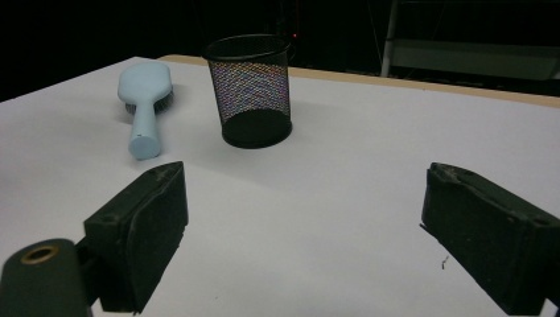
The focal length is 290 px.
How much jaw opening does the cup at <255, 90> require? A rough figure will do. 76mm
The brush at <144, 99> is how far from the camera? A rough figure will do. 365mm
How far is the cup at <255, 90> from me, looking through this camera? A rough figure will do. 274mm
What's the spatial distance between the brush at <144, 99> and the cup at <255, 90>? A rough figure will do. 175mm
